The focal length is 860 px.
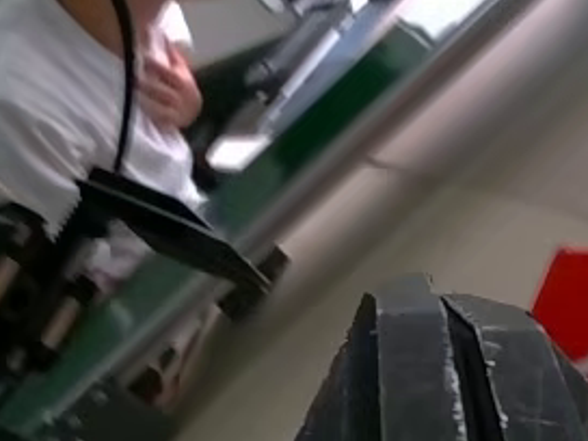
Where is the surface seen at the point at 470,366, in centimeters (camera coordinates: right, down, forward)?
(1.6, 1.3, 7.6)

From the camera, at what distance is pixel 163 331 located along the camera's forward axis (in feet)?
1.613

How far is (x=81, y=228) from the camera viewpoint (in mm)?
281

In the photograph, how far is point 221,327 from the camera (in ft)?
1.838

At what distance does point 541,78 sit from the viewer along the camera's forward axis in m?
0.491

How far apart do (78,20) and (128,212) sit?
0.758m

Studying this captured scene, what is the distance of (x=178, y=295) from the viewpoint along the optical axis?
49.2 centimetres

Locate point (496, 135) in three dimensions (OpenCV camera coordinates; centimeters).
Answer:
(11.6, -4.9, 48.4)

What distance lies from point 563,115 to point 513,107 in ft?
0.159

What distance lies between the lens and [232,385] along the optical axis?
0.492 meters

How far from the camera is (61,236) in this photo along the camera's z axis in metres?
0.286

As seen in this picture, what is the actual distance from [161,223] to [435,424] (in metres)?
0.207

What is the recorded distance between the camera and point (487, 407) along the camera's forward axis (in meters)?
0.071

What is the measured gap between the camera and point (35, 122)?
0.901 metres

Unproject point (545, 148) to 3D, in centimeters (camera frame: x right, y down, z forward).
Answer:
(13.1, -3.8, 43.8)
